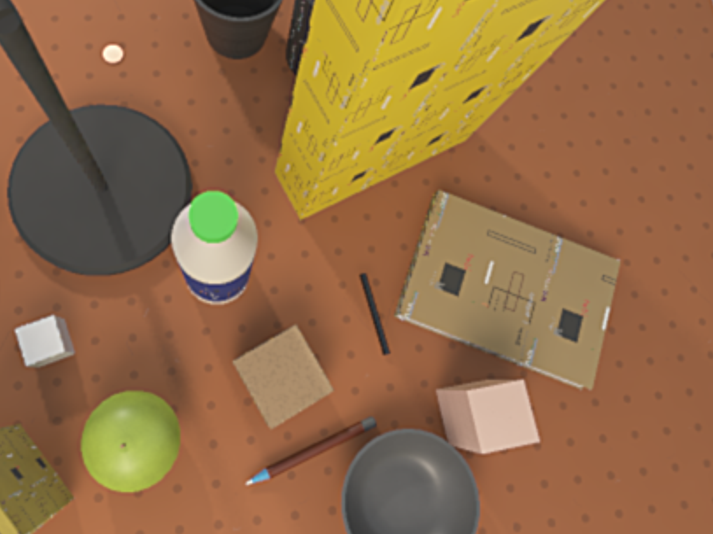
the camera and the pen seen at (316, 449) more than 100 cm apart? No.
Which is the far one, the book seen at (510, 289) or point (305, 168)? The book seen at (510, 289).
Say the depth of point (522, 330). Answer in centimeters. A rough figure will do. About 54 cm.
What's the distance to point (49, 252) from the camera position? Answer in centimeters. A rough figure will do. About 45 cm.
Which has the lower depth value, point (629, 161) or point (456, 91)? Point (456, 91).
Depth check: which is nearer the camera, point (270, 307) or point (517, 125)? Point (270, 307).
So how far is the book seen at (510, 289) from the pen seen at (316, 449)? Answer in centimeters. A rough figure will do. About 23 cm.
